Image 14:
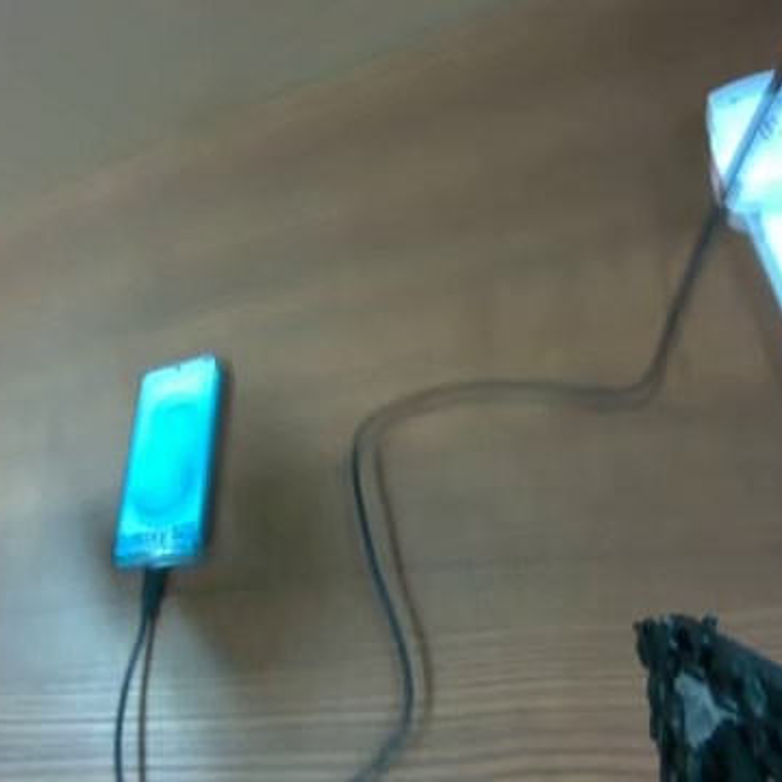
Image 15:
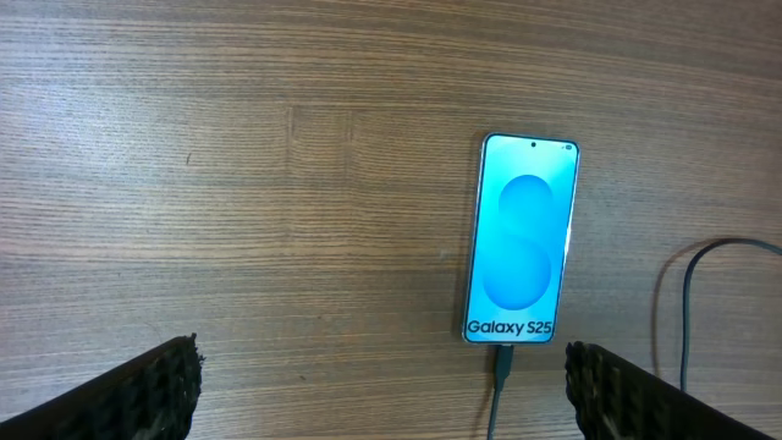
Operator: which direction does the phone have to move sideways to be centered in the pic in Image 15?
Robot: left
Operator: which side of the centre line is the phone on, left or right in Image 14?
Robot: left
